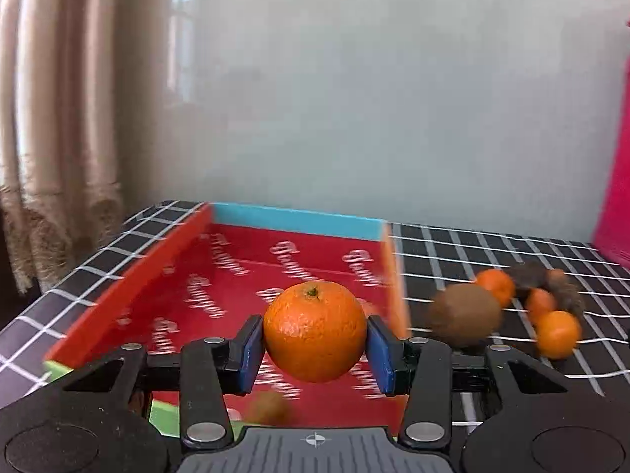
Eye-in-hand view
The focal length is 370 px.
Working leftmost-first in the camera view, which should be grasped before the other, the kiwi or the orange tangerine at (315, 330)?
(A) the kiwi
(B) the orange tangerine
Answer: B
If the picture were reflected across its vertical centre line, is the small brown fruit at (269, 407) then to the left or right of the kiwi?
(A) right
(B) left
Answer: A
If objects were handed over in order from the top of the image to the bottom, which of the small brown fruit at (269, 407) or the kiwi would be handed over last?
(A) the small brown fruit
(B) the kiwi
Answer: A
